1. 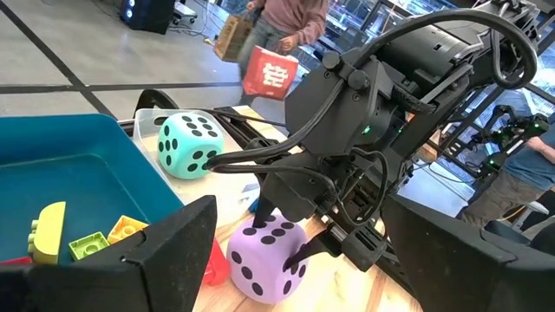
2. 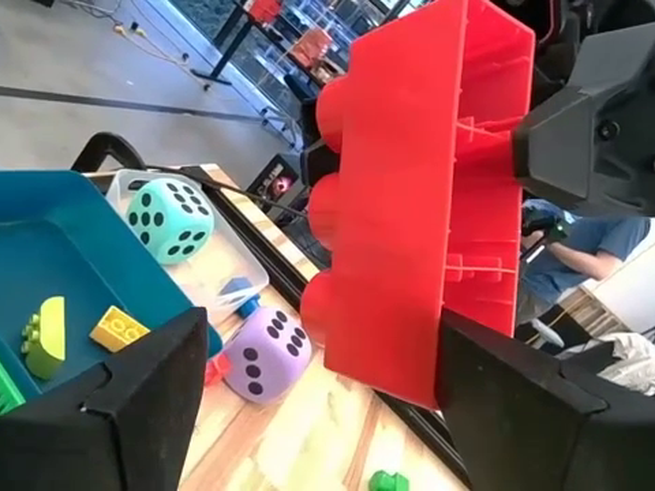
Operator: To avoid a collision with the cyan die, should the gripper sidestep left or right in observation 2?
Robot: right
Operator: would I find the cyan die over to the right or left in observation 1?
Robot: left
